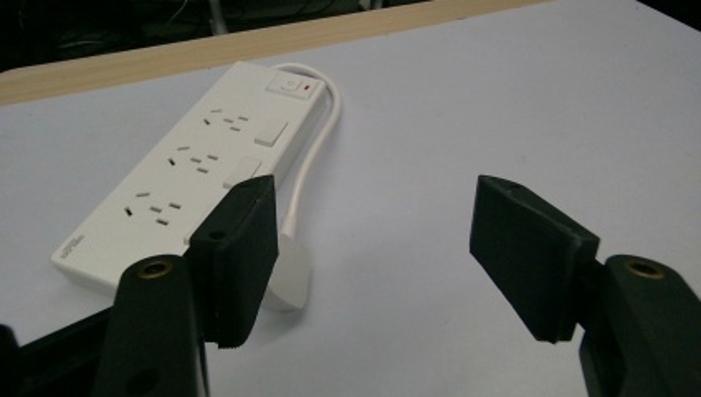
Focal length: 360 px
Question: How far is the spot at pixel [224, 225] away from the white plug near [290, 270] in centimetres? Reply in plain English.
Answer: Taking depth into account, the spot at pixel [224, 225] and the white plug near [290, 270] are 12.5 centimeters apart.

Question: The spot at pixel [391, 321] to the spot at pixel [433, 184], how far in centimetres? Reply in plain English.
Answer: The spot at pixel [391, 321] and the spot at pixel [433, 184] are 11.3 centimeters apart.

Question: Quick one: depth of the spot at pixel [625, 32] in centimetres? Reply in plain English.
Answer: The distance between the lens and the spot at pixel [625, 32] is 44.9 centimeters.

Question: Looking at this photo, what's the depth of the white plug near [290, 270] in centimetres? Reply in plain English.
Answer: The distance between the lens and the white plug near [290, 270] is 19.9 centimeters.

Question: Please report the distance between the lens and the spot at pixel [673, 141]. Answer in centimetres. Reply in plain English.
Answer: The z-distance from the camera to the spot at pixel [673, 141] is 32.2 centimeters.

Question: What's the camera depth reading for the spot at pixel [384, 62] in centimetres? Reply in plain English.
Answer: The depth at the spot at pixel [384, 62] is 37.5 centimeters.

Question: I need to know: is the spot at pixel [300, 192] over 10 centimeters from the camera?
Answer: yes

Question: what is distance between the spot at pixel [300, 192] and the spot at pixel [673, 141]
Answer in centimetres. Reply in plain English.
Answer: The actual distance between the spot at pixel [300, 192] and the spot at pixel [673, 141] is close to 34.1 centimeters.

